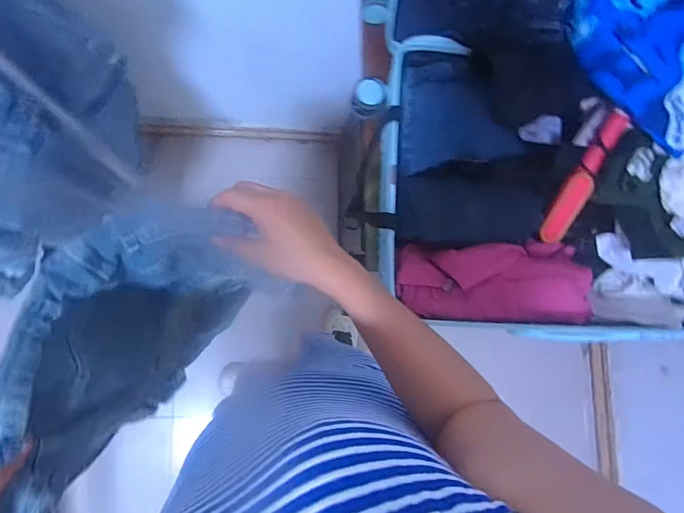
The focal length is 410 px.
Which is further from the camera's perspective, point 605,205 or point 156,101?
point 156,101

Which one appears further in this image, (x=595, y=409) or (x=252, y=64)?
(x=595, y=409)

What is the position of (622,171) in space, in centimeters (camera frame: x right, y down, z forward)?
(46.1, -14.0, 67.9)

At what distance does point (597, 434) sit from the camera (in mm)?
1504

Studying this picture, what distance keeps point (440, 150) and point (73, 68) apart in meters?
0.632

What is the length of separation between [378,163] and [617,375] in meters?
1.291

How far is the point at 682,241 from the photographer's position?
0.636m

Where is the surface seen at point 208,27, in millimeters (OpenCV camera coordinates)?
(-370, -638, 1150)

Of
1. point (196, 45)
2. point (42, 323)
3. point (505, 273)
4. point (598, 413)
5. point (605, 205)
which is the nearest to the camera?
point (42, 323)

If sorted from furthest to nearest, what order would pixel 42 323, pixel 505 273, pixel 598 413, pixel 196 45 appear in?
1. pixel 598 413
2. pixel 196 45
3. pixel 505 273
4. pixel 42 323

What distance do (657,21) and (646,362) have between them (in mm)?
1136

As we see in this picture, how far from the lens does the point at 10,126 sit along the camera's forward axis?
0.568 metres

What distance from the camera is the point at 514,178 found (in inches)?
29.43

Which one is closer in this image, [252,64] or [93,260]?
[93,260]

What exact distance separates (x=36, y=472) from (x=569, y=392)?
167.8 centimetres

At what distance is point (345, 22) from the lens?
1.237 m

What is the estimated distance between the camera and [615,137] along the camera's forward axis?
67.5cm

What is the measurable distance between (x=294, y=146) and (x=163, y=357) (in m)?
1.082

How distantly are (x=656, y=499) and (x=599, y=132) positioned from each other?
133.1 cm

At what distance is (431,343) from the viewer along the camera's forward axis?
39.2 cm

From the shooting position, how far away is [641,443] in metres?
1.361

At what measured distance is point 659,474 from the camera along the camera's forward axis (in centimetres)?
131.9

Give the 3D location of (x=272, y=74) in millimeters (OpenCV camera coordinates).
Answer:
(-219, -578, 1311)
